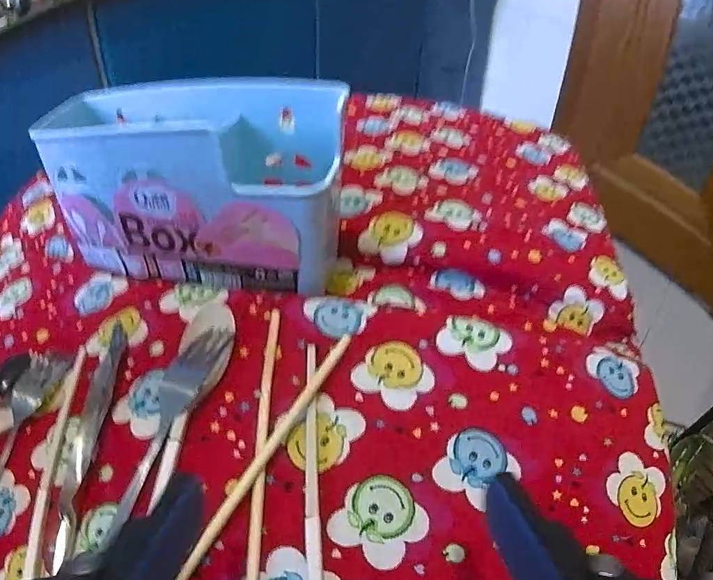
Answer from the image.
What's the distance from my viewpoint to point (444, 345)?
1) 0.11m
2) 0.22m
Answer:
2
Say which is more distant from the camera: point (319, 394) or point (310, 124).
1) point (319, 394)
2) point (310, 124)
Answer:
2
farther from camera: point (150, 117) than point (485, 22)?
1) Yes
2) No
Answer:
2
What distance is point (526, 104) from the camera at?
1) 1.34m
2) 0.65m
Answer:
1
does point (84, 294) sit further than 0.14m away from the lens
1) Yes
2) No
Answer:
1
How long would a straight line from point (84, 294) to point (526, 104) be?
1) 1.50m
2) 0.75m
Answer:
1
